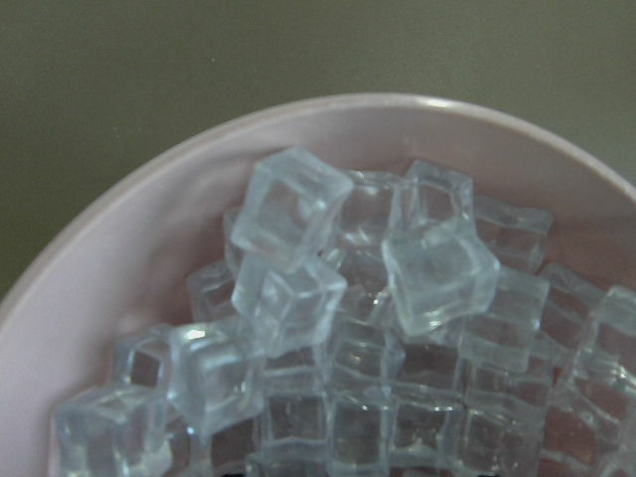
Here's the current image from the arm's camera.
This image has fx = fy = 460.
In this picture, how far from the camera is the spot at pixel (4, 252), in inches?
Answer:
7.1 in
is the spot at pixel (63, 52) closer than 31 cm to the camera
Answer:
yes
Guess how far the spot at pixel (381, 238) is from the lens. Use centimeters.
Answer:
14.4 cm
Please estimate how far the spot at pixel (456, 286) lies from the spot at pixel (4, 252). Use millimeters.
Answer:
171 mm
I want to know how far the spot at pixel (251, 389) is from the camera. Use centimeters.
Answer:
14.1 cm
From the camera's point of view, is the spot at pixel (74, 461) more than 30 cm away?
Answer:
no
